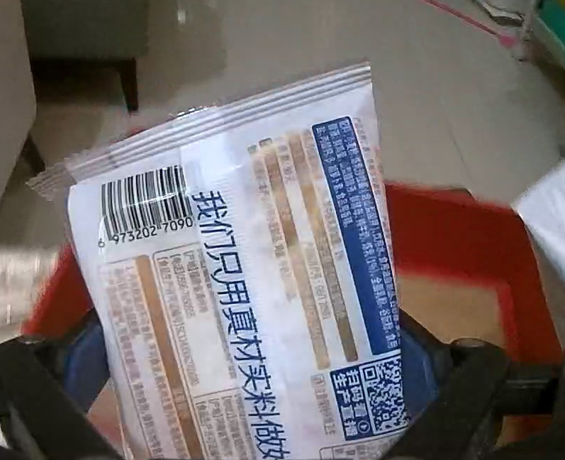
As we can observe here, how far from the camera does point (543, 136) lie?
3.311 ft

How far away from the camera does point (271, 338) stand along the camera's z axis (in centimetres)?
13.0

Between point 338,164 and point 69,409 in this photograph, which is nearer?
point 69,409

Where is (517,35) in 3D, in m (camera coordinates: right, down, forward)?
(0.687, -0.546, 1.345)

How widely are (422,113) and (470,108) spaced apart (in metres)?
0.127

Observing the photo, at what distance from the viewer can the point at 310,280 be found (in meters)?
0.131

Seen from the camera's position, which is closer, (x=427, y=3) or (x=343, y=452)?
(x=343, y=452)

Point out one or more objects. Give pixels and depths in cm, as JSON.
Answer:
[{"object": "red box", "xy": [466, 221], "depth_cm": 32.2}]

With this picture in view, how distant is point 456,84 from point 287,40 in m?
0.394

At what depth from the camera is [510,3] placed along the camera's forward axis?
1.422m

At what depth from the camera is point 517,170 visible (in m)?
0.920

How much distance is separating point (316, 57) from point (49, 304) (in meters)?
0.984

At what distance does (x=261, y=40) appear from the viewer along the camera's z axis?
111.2 cm

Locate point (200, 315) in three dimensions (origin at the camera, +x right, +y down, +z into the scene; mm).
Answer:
(-20, 21, 130)

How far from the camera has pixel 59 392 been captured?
0.079 m

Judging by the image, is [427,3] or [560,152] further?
[427,3]

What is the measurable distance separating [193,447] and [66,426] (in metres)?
0.065

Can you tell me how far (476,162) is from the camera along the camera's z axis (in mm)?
918
